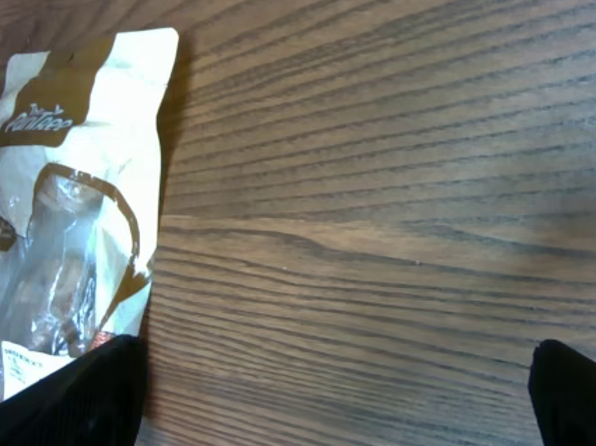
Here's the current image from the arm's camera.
Which way should you move, and how far in each direction, so you point directly at the white label at pixel (30,365)? Use mm. Roughly is fine. Spell it out. left one hundred forty-seven millimetres and down ninety millimetres
is the tan packet on the gripper's right side no
So how far away from us is the tan packet in this picture? Use mm. Roughly is fine. Spell it out. two hundred twenty millimetres
